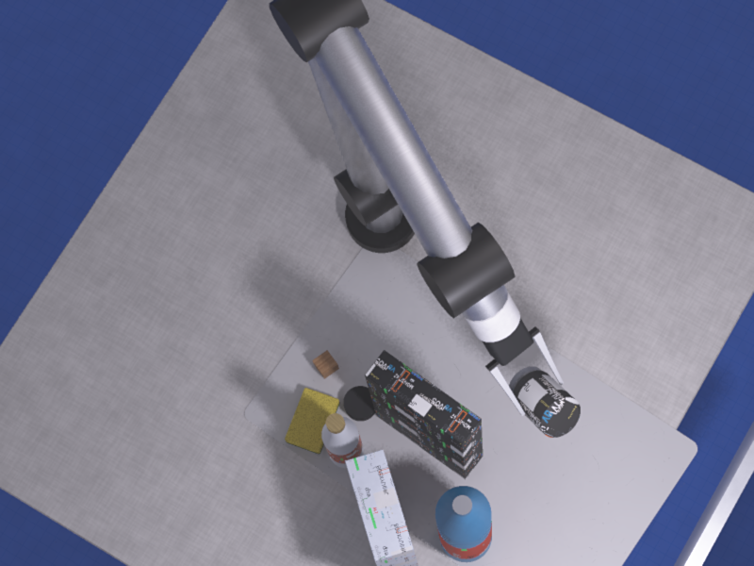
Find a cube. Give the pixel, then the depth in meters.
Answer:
[325,364], 3.217 meters

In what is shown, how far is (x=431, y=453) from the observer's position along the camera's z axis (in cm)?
317.3

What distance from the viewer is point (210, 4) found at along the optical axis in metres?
4.193

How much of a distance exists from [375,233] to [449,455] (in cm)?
44.1

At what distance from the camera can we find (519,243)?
3.292 m

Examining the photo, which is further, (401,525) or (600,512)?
(600,512)

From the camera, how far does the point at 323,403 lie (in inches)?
126.20

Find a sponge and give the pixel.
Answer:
(311,420)

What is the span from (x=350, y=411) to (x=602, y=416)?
43.0cm

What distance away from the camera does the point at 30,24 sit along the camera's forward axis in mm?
4207

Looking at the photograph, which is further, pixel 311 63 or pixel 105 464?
pixel 105 464

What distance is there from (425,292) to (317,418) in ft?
0.964

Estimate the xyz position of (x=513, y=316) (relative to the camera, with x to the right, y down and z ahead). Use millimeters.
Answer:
(201, 49, 2762)

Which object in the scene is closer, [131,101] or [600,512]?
[600,512]

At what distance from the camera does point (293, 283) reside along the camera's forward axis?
3.297 metres

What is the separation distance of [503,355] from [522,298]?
473 millimetres

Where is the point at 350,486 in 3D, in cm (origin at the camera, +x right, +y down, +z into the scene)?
(-4.6, 34.5, 318.7)

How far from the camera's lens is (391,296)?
10.750 ft

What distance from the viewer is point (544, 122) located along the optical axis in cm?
335.3
